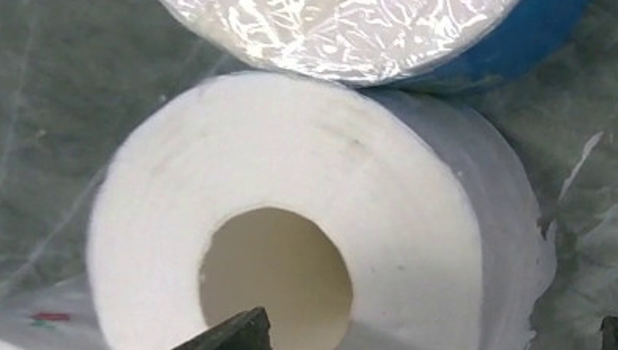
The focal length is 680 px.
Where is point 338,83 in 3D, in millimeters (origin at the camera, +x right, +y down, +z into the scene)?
(7, -20, 155)

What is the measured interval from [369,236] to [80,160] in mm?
195

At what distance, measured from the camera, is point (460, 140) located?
0.578ft

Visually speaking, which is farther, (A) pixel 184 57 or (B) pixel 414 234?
(A) pixel 184 57

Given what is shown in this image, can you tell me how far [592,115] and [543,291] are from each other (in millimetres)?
65

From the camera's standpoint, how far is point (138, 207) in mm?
178

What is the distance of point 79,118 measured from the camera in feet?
1.028

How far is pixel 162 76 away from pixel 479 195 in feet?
0.572

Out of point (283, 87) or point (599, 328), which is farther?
point (599, 328)

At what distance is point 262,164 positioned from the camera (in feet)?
0.535

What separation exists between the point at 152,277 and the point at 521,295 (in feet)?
0.323

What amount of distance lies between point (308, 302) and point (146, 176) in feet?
0.163

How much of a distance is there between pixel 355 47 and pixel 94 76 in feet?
0.606

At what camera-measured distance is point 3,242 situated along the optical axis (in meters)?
0.337

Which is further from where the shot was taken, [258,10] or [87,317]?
[87,317]

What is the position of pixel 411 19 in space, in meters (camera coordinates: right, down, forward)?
(0.022, -0.032, 0.144)

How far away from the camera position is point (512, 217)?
0.180 m

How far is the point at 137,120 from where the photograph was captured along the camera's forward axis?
301 mm

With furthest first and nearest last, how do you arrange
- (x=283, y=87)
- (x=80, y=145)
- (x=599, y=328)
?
(x=80, y=145)
(x=599, y=328)
(x=283, y=87)

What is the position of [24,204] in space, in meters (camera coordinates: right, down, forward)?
(-0.121, 0.014, 0.330)

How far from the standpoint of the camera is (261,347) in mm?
147

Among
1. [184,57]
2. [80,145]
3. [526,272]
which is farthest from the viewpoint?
[80,145]

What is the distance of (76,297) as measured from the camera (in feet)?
0.718
